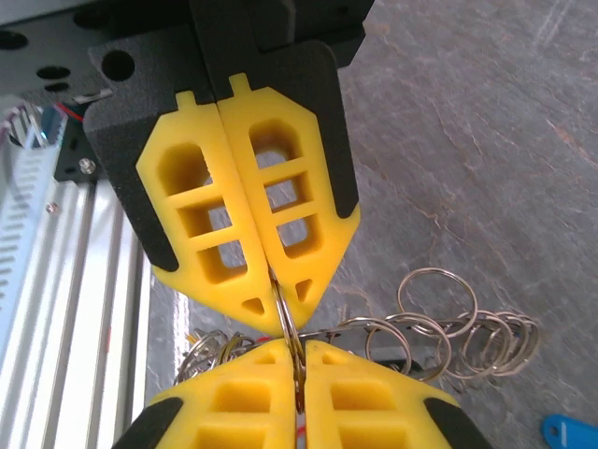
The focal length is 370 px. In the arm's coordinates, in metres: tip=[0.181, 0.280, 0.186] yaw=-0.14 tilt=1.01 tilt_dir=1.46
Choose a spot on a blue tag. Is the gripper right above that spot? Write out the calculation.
Blue tag: pixel (563, 432)
Spot straight below the gripper: (317, 412)
Gap right in the image ≈ 0.151 m
Gap up in the image ≈ -0.013 m
Image right, in the arm's axes = (cos(yaw), sin(yaw)) = (cos(-0.14), sin(-0.14)) = (0.990, -0.140)
Image up, in the arm's axes = (-sin(yaw), cos(yaw)) = (0.140, 0.990)
Move = gap right × image right + gap up × image up = 0.151 × (0.990, -0.140) + (-0.013) × (0.140, 0.990) = (0.148, -0.034) m
New position = tip + move = (0.181, 0.280) + (0.148, -0.034) = (0.329, 0.246) m
Length of the move = √(0.148² + (-0.034)²) = 0.152 m
Lined up (within 0.02 m)? 0.152 ≥ 0.02, so no
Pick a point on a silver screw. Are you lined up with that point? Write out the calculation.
Silver screw: pixel (86, 164)
Spot straight below the gripper: (317, 412)
Gap right in the image ≈ -0.217 m
Gap up in the image ≈ 0.213 m
Image right, in the arm's axes = (cos(yaw), sin(yaw)) = (cos(-0.14), sin(-0.14)) = (0.990, -0.140)
Image up, in the arm's axes = (-sin(yaw), cos(yaw)) = (0.140, 0.990)
Move = gap right × image right + gap up × image up = -0.217 × (0.990, -0.140) + 0.213 × (0.140, 0.990) = (-0.185, 0.241) m
New position = tip + move = (0.181, 0.280) + (-0.185, 0.241) = (-0.004, 0.521) m
Length of the move = √((-0.185)² + 0.241²) = 0.304 m
Lined up (within 0.02 m)? 0.304 ≥ 0.02, so no
